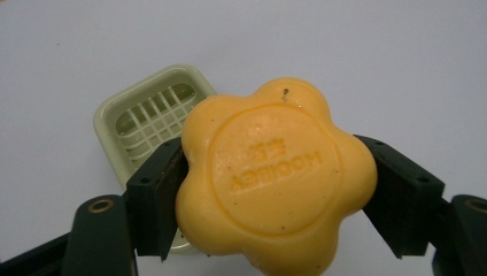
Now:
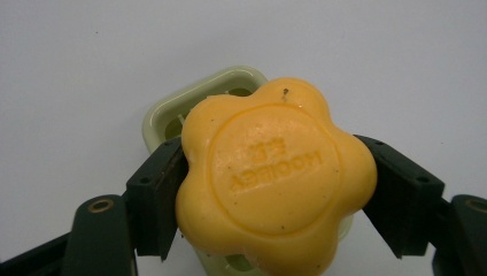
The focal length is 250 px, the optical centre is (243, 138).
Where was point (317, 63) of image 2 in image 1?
[256, 60]
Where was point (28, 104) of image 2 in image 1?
out of view
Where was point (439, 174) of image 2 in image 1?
hidden
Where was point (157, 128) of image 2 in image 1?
[108, 122]
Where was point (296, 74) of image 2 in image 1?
[237, 70]
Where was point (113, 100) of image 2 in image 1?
[73, 102]
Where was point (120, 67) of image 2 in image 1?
[79, 73]
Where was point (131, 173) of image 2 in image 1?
[90, 163]
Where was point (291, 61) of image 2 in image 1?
[232, 59]
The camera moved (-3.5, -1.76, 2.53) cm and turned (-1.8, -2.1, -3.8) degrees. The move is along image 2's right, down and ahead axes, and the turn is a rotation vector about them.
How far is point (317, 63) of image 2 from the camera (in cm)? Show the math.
In image 1: (256, 60)
Lens distortion: small
Corrected for the turn = (256, 60) rotated by (1.8, 2.1, 3.8) degrees = (271, 52)
Parallax in x = 271 - 317 = -46 px
Pixels from centre = 271 - 243 = 28 px
Depth = (focal length · move right - pixels from centre · move ahead) / parallax = (250 · (-3.5) - 28 · 2.53) / (-46) = (-875 - 70.84) / (-46) = -945.84 / (-46) = 20.6 cm
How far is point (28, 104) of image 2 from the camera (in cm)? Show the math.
In image 1: out of view, so can't triangulate
Depth ≈ 18.9 cm
